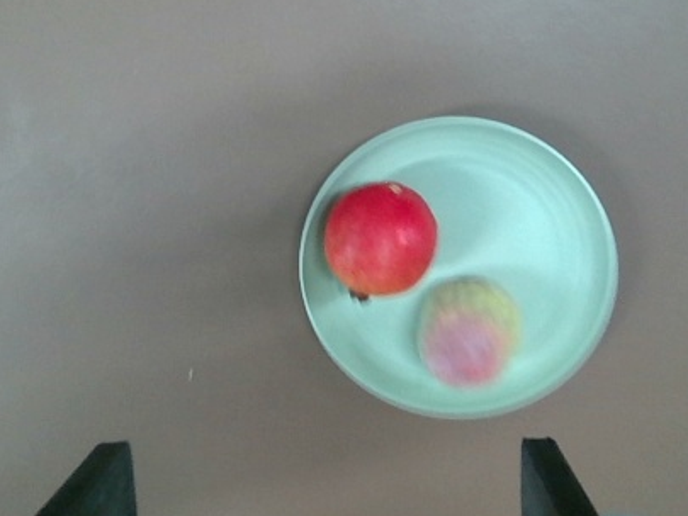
**Question:** Would you say the point at [39, 462] or the point at [687, 158] is farther from the camera?
**Answer:** the point at [39, 462]

**Question:** Guess how far the point at [67, 504] is from the lens. A rough figure will do.
**Answer:** 13cm

**Question:** The point at [58, 454] is it farther from camera than the point at [179, 107]? Answer yes or no.
**Answer:** yes

**Question:** How far apart are the point at [146, 231] and the point at [67, 504] in real space, point to point? A rough figure will do.
**Answer:** 42cm

**Question:** What's the as-the-crow-flies distance from the point at [687, 158] to the point at [303, 326]? A rough figure will do.
**Answer:** 31cm

**Question:** Please report the distance between the lens and the point at [303, 326]. A rough figure will do.
**Answer:** 53cm

**Question:** Checking: how far is the point at [39, 462] from the point at [179, 107]? A rough figure will do.
**Answer:** 35cm

